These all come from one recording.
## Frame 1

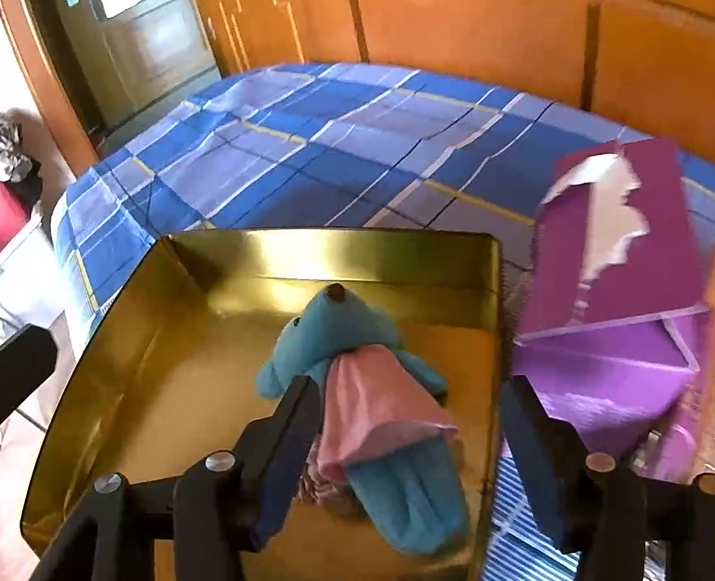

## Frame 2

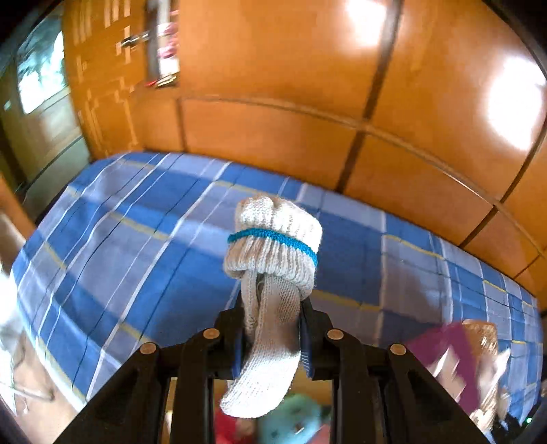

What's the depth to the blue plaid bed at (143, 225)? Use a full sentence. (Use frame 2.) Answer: The camera is separated from the blue plaid bed at (143, 225) by 332 millimeters.
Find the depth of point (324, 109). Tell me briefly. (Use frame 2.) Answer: The camera is separated from point (324, 109) by 310 millimeters.
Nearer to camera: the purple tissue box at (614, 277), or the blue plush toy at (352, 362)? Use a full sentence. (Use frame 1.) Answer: Of the purple tissue box at (614, 277) and the blue plush toy at (352, 362), the shallower in depth is the purple tissue box.
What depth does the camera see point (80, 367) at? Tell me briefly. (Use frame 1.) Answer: The depth of point (80, 367) is 246 millimeters.
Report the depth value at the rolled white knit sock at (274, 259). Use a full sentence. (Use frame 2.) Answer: The picture puts the rolled white knit sock at (274, 259) at a depth of 101 millimeters.
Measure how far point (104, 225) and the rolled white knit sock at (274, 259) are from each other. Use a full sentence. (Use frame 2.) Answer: The distance of point (104, 225) from the rolled white knit sock at (274, 259) is about 403 millimeters.
